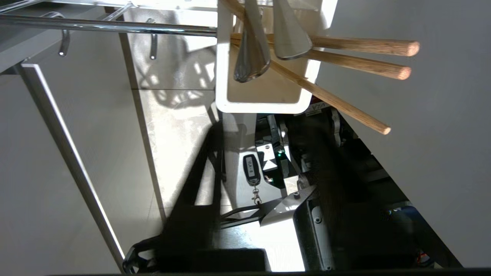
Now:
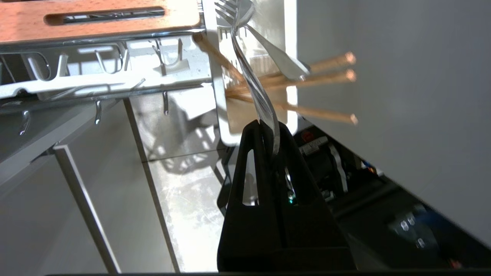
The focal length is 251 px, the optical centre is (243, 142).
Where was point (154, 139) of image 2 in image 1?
[148, 66]
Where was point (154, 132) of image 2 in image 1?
[148, 58]
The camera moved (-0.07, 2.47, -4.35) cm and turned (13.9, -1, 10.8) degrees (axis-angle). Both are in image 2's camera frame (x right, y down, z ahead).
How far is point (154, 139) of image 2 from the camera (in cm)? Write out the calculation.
Same point in image 1: (148, 66)
Lens distortion: small
With the camera's turn undone = (148, 66) rotated by (-13.9, 1, -10.8) degrees = (150, 147)
Disparity in y = 147 - 139 = 8 px, too small to triangulate
Depth by eye ≈ 86.3 cm
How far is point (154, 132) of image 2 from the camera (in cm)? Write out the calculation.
Same point in image 1: (148, 58)
Lens distortion: small
With the camera's turn undone = (148, 58) rotated by (-13.9, 1, -10.8) degrees = (149, 139)
Disparity in y = 139 - 132 = 7 px, too small to triangulate
Depth by eye ≈ 85.5 cm
